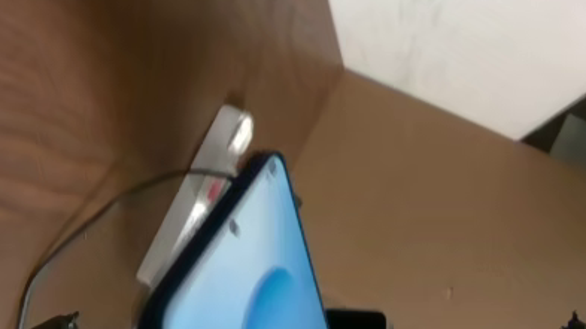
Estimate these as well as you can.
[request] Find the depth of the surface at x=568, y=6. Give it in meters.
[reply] 0.431 m
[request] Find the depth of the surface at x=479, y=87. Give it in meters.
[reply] 0.727 m
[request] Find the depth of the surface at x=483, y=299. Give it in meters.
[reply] 0.838 m
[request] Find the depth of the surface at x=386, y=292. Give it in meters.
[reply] 0.879 m
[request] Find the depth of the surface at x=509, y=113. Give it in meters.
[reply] 0.765 m
